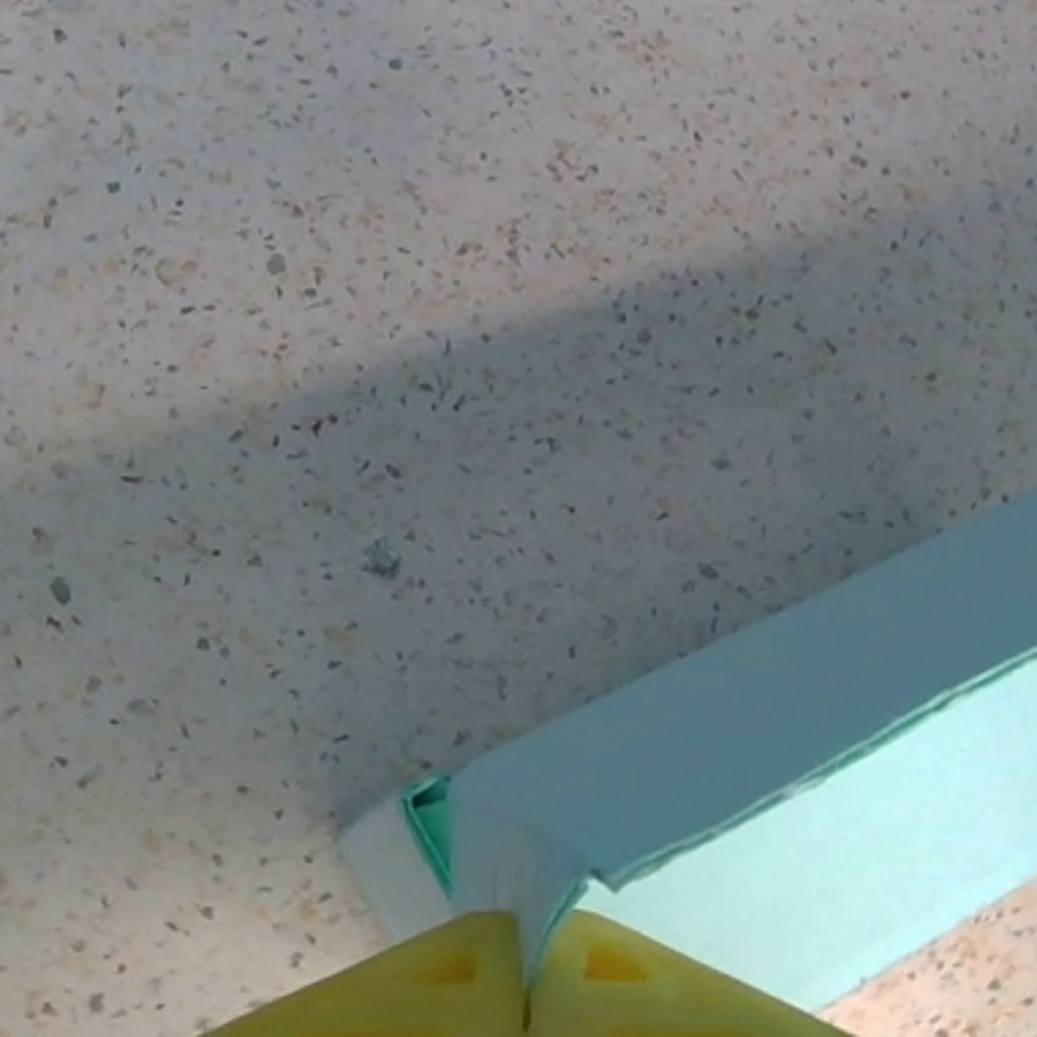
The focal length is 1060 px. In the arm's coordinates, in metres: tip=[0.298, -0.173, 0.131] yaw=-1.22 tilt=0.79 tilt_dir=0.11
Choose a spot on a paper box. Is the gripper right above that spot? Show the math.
Paper box: at (948, 665)
Where the gripper would land: (388, 930)
Offset right in the picture ≈ 0.047 m
Offset up in the picture ≈ 0.030 m
Picture right, in the arm's axes = (cos(yaw), sin(yaw)) = (cos(-1.22), sin(-1.22)) = (0.344, -0.939)
Picture up, in the arm's axes = (-sin(yaw), cos(yaw)) = (0.939, 0.344)
Move = offset right · picture right + offset up · picture up = 0.047 · (0.344, -0.939) + 0.030 · (0.939, 0.344) = (0.044, -0.034) m
Target = tip + move = (0.298, -0.173) + (0.044, -0.034) = (0.342, -0.207) m
Length of the move = √(0.044² + (-0.034)²) = 0.056 m
Lined up (within 0.02 m)? 0.056 ≥ 0.02, so no
